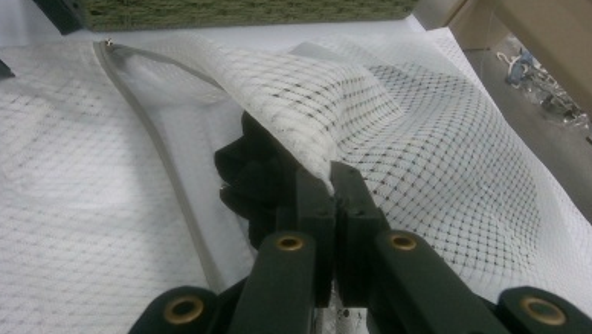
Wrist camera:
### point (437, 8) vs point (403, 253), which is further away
Point (437, 8)

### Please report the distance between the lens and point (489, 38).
1.728 m

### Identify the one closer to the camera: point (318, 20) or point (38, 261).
Point (38, 261)

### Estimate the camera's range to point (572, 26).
1.248 m

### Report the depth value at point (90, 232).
0.195 m

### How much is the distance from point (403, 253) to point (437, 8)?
1.873 m

